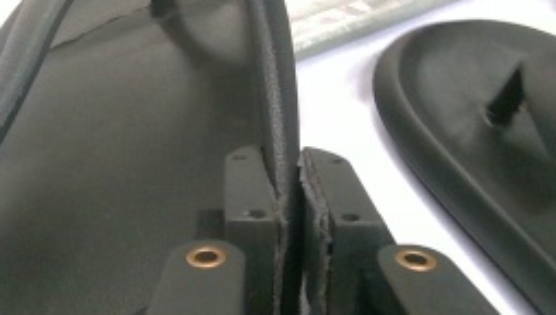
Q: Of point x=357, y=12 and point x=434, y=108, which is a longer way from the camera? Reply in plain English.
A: As for point x=357, y=12 and point x=434, y=108, the farther away is point x=357, y=12.
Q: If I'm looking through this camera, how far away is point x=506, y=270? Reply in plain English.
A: The distance from the camera to point x=506, y=270 is 16.7 cm.
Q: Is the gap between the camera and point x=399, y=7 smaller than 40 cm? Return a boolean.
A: true
